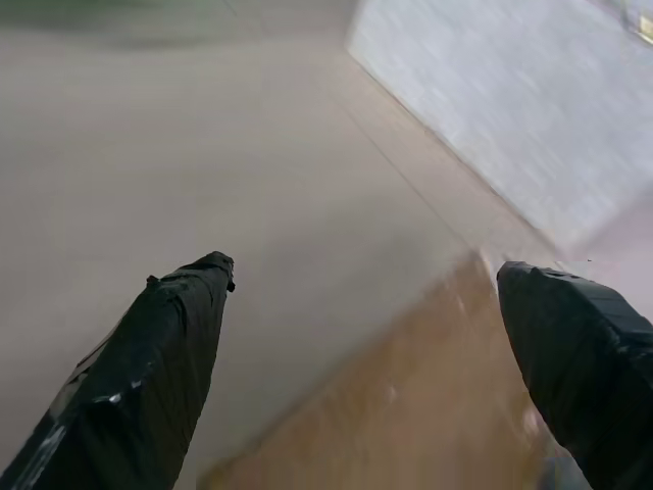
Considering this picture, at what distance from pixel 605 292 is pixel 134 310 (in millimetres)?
84

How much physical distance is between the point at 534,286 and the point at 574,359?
18 millimetres

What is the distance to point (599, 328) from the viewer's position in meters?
0.07

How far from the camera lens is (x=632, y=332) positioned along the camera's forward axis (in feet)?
0.20

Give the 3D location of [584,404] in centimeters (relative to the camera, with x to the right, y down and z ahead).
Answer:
(4.5, 2.7, 6.8)

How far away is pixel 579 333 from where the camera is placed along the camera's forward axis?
0.07 meters

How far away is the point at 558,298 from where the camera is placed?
7.5 centimetres

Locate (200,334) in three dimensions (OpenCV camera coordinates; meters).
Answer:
(-0.023, 0.017, 0.077)

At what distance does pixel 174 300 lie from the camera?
0.232 feet

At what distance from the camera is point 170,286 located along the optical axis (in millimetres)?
76

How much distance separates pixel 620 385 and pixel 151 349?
0.07 meters

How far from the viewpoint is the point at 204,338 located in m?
0.08

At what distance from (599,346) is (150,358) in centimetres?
7.1

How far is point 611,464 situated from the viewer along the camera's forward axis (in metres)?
0.06

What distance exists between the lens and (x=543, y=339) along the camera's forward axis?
0.260ft

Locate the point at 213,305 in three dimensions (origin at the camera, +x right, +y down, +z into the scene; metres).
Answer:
(-0.023, 0.013, 0.087)
